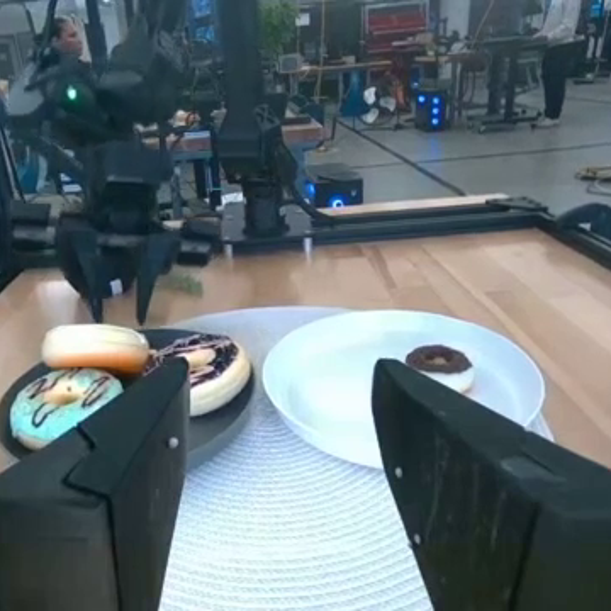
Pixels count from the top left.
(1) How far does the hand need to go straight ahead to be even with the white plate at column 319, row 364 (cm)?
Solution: approx. 31.3 centimetres
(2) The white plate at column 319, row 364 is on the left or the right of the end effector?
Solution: right
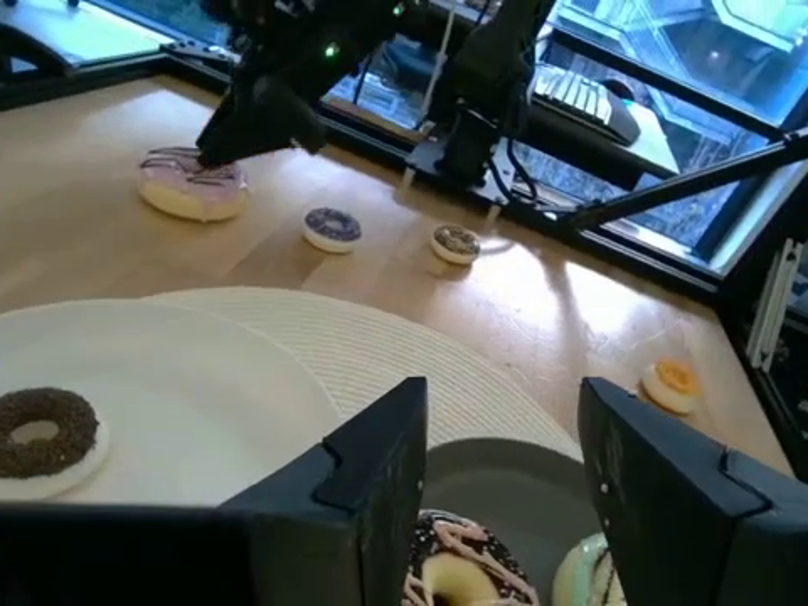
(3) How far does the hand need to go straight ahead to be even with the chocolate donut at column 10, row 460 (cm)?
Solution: approx. 7.2 centimetres
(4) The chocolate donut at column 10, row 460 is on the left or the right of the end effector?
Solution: left
